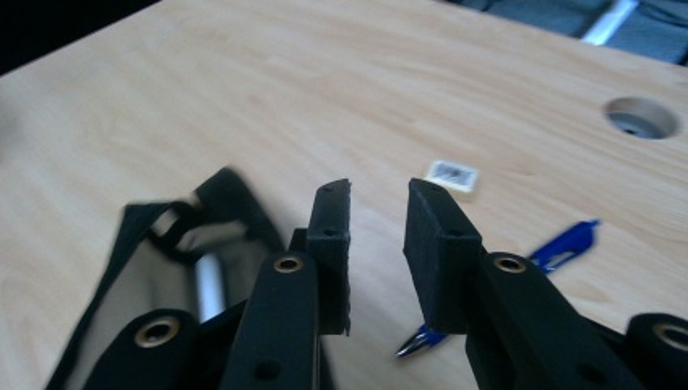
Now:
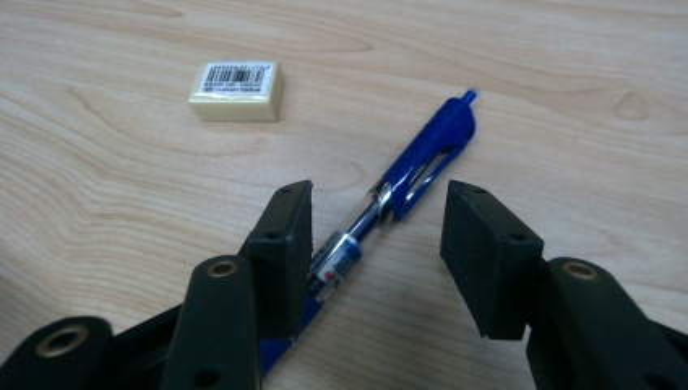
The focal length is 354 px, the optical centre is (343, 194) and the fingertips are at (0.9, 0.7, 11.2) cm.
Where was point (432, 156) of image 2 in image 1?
[562, 251]
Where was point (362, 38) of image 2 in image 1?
[528, 166]
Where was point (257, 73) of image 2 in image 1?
[466, 174]
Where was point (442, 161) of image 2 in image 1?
[568, 256]
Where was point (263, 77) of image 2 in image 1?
[469, 177]
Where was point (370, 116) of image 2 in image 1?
[526, 216]
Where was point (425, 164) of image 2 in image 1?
[557, 255]
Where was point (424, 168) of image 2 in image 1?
[555, 256]
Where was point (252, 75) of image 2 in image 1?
[463, 174]
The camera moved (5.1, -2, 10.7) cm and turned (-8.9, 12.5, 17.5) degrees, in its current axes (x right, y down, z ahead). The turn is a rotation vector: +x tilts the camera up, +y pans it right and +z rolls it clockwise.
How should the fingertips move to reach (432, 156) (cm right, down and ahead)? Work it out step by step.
In image 1: (562, 251)
Lens distortion: small, but the shift is too small to rely on once the turn is undone
Depth by eye: about 12.0 cm
Right of the camera = (x - centre x) * depth / focal length = (432 - 343) * 12.0 / 354 = 3.0 cm
Down from the camera = (y - centre y) * depth / focal length = (156 - 194) * 12.0 / 354 = -1.3 cm
Offset = (right, down, depth) - fingertips = (3.0, -1.3, 12.0) - (0.9, 0.7, 11.2) = (2.1, -2.0, 0.8) cm
Between the fingers? maybe
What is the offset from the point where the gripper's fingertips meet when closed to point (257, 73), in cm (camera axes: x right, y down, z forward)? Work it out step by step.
In image 1: (466, 174)
Lens distortion: small
With the camera's turn undone = (466, 174) rotated by (8.9, -12.5, -17.5) degrees = (368, 97)
Parallax in x = 368 - 257 = 111 px
Pixels from centre = 368 - 343 = 25 px
Depth = (focal length * move right - pixels from centre * move ahead) / parallax = (354 * 5.1 - 25 * 10.7) / 111 = (1805.4 - 267.5) / 111 = 1537.9 / 111 = 13.9 cm
Right of the camera = (x - centre x) * depth / focal length = (257 - 343) * 13.9 / 354 = -3.4 cm
Down from the camera = (y - centre y) * depth / focal length = (73 - 194) * 13.9 / 354 = -4.8 cm
Offset = (right, down, depth) - fingertips = (-3.4, -4.8, 13.9) - (0.9, 0.7, 11.2) = (-4.3, -5.5, 2.7) cm
Between the fingers? no
